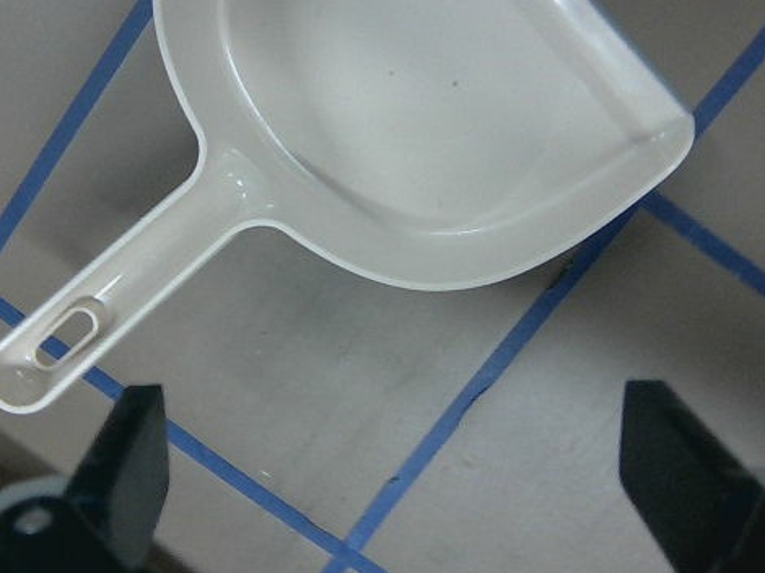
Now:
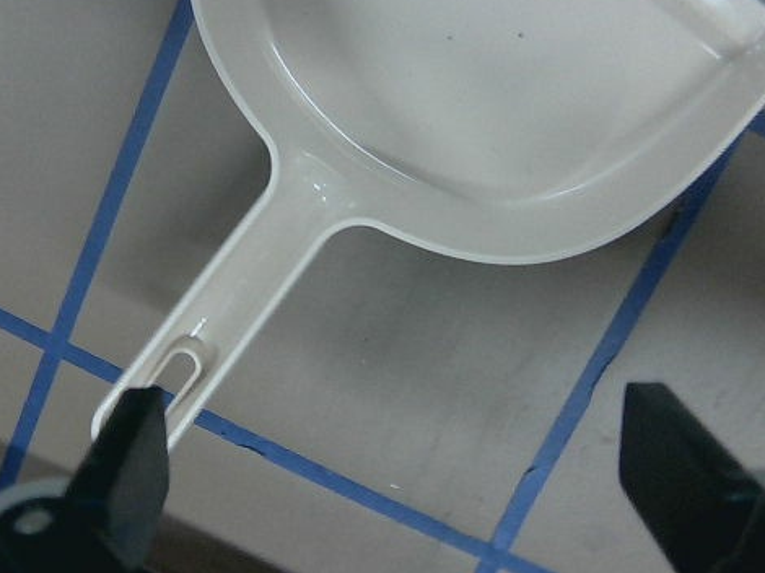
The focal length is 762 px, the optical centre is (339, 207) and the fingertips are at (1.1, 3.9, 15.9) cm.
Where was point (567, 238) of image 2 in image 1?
[462, 272]
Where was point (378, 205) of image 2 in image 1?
[293, 211]
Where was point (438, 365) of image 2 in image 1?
[326, 369]
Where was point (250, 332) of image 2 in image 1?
[149, 305]
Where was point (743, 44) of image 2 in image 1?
[649, 130]
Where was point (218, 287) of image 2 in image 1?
[129, 258]
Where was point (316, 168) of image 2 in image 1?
[242, 166]
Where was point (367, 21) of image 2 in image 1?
[318, 42]
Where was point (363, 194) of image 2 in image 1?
[282, 198]
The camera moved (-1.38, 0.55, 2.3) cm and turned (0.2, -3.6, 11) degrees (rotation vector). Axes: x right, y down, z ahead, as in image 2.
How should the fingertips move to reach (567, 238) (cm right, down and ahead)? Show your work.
Same point in image 1: (462, 272)
Lens distortion: small
Corrected for the turn = (462, 272) rotated by (-0.2, 3.6, -11) degrees = (522, 246)
Disparity in x = 522 - 567 = -45 px
Pixels from centre = 522 - 339 = 183 px
Depth = (focal length × move right - pixels from centre × move ahead) / disparity = (762 × (-1.38) - 183 × 2.3) / (-45) = (-1051.56 - 420.9) / (-45) = -1472.46 / (-45) = 32.7 cm
Right of the camera = (x - centre x) × depth / focal length = (567 - 339) × 32.7 / 762 = 9.8 cm
Down from the camera = (y - centre y) × depth / focal length = (238 - 207) × 32.7 / 762 = 1.3 cm
From the fingertips = (right, down, depth) - fingertips = (9.8, 1.3, 32.7) - (1.1, 3.9, 15.9) = (8.7, -2.6, 16.8) cm
Would closing now pinch that exact spot? no
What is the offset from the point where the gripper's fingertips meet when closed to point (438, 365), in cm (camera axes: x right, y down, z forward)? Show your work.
Same point in image 1: (326, 369)
Lens distortion: small
Corrected for the turn = (326, 369) rotated by (-0.2, 3.6, -11) degrees = (405, 367)
Disparity in x = 405 - 438 = -33 px
Pixels from centre = 405 - 339 = 66 px
Depth = (focal length × move right - pixels from centre × move ahead) / disparity = (762 × (-1.38) - 66 × 2.3) / (-33) = (-1051.56 - 151.8) / (-33) = -1203.36 / (-33) = 36.5 cm
Right of the camera = (x - centre x) × depth / focal length = (438 - 339) × 36.5 / 762 = 4.7 cm
Down from the camera = (y - centre y) × depth / focal length = (365 - 207) × 36.5 / 762 = 7.6 cm
From the fingertips = (right, down, depth) - fingertips = (4.7, 7.6, 36.5) - (1.1, 3.9, 15.9) = (3.6, 3.7, 20.6) cm
Would closing now pinch that exact spot? no
